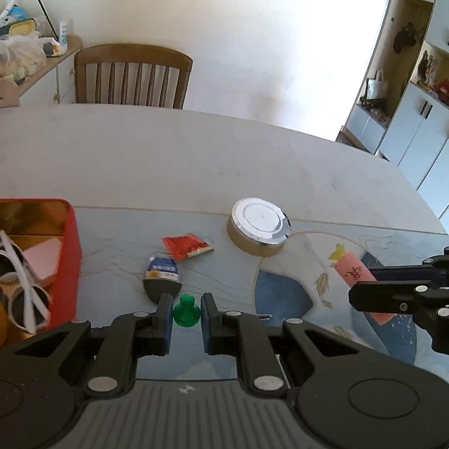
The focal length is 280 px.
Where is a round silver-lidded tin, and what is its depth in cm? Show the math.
Pixel: (256, 226)
Edges: (230, 216), (286, 238)
Size in the image = √((286 - 230)² + (238 - 216)²) = 60 px
Actual size ≈ 7.2 cm
Distance = focal length × actual size / size in the image = 280 × 7.2 / 60 = 33.6 cm
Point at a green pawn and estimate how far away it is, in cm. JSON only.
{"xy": [185, 312], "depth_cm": 13.9}
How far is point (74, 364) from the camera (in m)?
0.073
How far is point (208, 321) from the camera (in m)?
0.108
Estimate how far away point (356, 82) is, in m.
1.072
